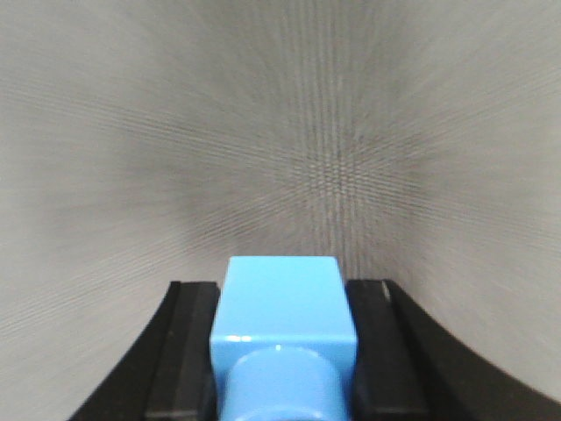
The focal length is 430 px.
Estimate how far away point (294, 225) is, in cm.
14.6
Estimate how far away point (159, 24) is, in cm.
12.7
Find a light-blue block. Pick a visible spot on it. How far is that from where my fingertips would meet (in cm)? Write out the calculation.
Where the fingertips would meet: at (280, 304), depth ≈ 12.0 cm
Light-blue block: at (283, 337), depth ≈ 8.5 cm
Ahead = object depth - fingertip depth = 8.5 - 12.0 = -3.5 cm
Right of the fingertips ≈ 0.1 cm
Down from the fingertips ≈ -0.2 cm
Straight-line distance = √(ahead² + right² + down²) = √((-3.5)² + 0.1² + (-0.2)²) = 3.5 cm
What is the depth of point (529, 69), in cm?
12.8
